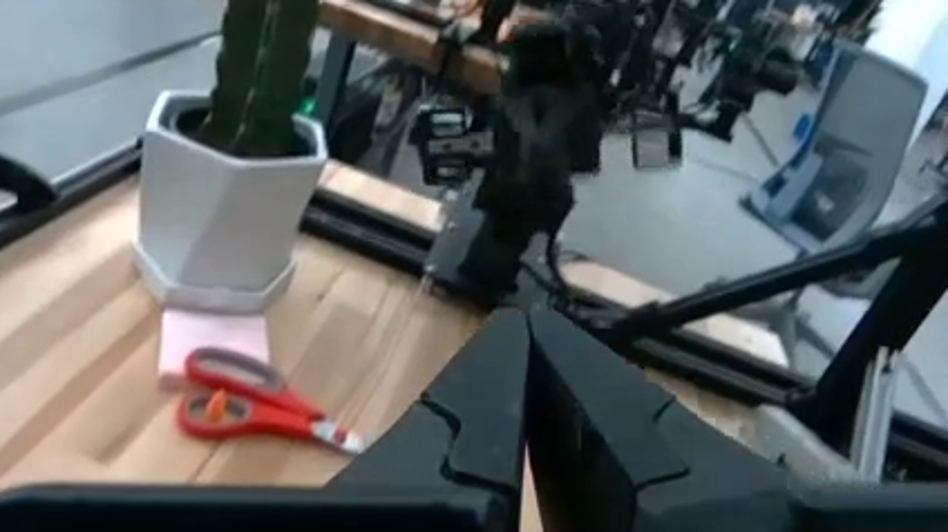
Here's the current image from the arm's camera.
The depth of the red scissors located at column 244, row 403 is 49.6 cm.
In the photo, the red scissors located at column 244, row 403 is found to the left of the gripper.
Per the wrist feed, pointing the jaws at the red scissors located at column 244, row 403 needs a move down.
